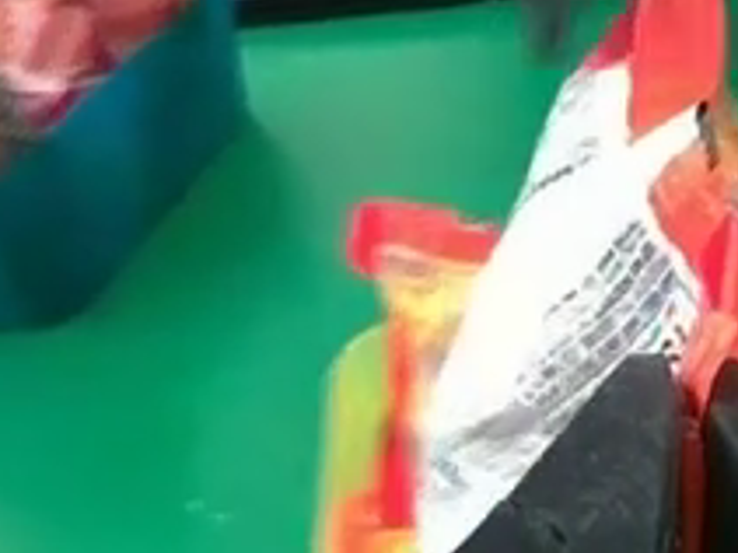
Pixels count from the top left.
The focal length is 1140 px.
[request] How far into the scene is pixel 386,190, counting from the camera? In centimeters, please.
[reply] 46.1 cm.
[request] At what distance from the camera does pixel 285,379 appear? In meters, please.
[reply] 0.382 m.
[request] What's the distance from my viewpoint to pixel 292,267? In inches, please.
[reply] 17.1 in.
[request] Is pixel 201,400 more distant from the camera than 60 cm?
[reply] No.
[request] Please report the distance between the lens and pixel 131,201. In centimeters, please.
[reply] 46.5 cm.
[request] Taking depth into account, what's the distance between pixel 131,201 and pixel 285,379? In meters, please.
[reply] 0.123 m.
